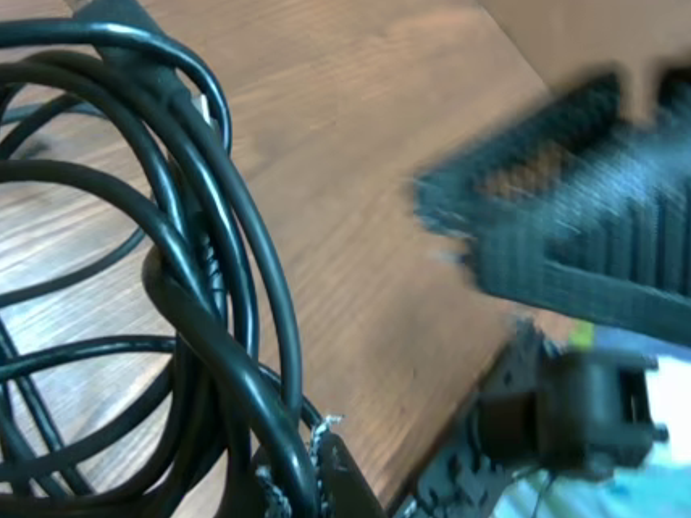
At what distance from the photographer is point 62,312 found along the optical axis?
350mm

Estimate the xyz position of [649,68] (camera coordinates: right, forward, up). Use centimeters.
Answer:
(42.5, 76.6, 26.7)

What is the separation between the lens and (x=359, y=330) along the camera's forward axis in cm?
47.7

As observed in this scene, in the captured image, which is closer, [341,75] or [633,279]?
[633,279]

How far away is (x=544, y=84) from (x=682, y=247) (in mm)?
830

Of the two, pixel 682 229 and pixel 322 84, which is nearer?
pixel 682 229

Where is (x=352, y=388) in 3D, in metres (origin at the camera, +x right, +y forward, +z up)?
(0.005, 0.449, -0.111)

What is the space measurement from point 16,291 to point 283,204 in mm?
233

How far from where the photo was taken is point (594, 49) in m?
0.79

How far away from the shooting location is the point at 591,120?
0.17 m

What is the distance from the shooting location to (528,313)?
60.9 centimetres

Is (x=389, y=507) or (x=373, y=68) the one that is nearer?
(x=389, y=507)

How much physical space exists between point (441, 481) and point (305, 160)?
0.32 m

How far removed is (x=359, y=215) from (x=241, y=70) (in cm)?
18.9

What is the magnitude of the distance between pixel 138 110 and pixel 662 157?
0.325 ft

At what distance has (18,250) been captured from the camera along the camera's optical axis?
350 millimetres

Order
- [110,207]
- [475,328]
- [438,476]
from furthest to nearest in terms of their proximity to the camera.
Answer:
[475,328], [438,476], [110,207]

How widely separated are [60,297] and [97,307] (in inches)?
1.00

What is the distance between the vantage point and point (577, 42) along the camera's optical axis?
0.80m

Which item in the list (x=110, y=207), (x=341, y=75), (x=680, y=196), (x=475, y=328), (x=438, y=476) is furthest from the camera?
(x=341, y=75)

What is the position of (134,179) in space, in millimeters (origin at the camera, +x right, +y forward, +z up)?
(-172, 418, 64)

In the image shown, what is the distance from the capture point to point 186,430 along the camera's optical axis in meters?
0.10

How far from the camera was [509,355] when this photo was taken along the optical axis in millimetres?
543
